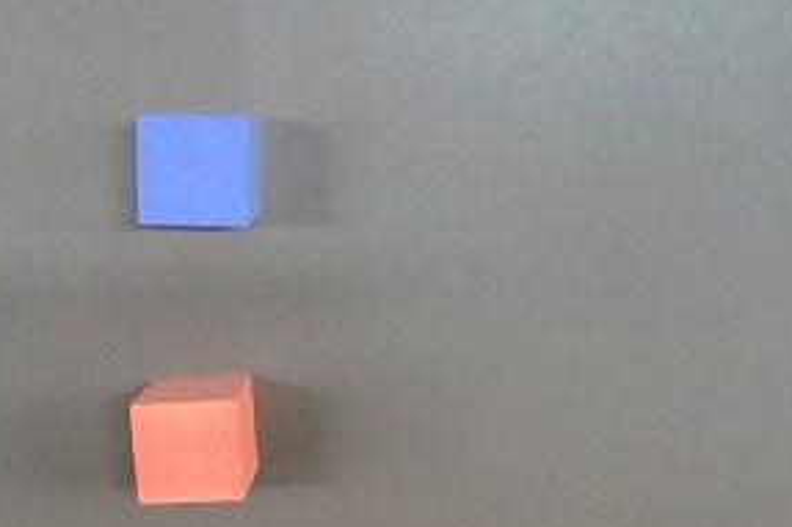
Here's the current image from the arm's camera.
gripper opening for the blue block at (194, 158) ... 6.5 cm
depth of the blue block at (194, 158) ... 58.5 cm
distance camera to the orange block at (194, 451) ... 61.5 cm
